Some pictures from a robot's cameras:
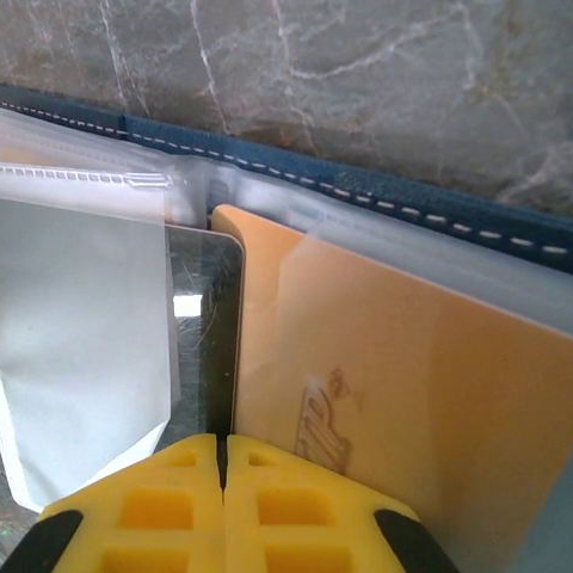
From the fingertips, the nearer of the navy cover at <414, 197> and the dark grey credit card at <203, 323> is the dark grey credit card.
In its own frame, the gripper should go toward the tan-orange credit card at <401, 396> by 2.3 centimetres to the right and 3.1 centimetres up.
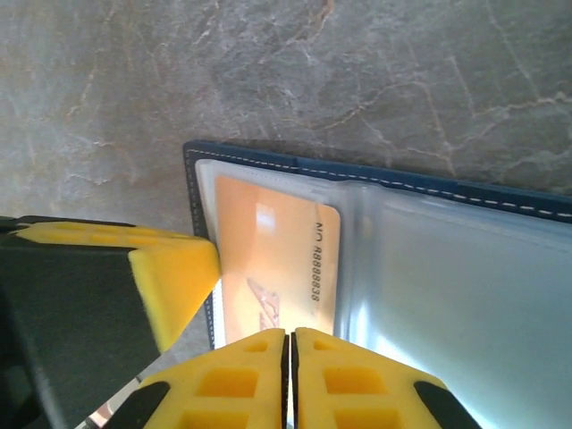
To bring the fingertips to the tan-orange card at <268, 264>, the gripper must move 0.7 centimetres to the left, 0.6 centimetres up and 2.8 centimetres forward.
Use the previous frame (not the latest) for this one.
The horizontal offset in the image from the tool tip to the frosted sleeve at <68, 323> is 3.1 centimetres to the left.
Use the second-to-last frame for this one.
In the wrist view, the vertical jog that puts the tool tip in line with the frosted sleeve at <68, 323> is 2.6 centimetres up.
